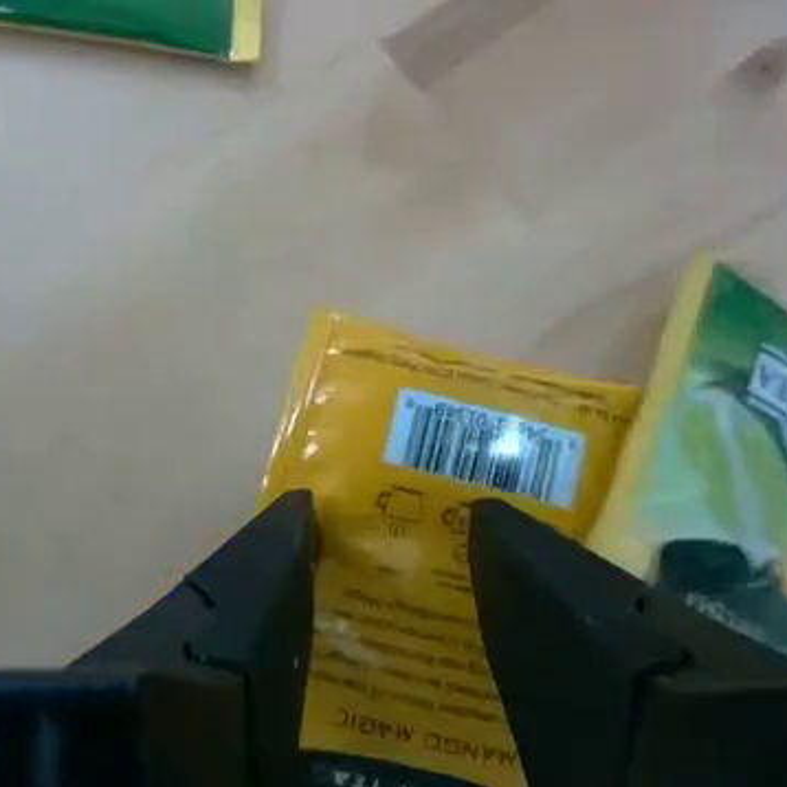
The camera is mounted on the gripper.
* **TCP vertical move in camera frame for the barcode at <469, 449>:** Up.
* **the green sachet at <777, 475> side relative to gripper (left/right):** Right.
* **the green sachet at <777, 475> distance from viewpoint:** 0.11 meters.
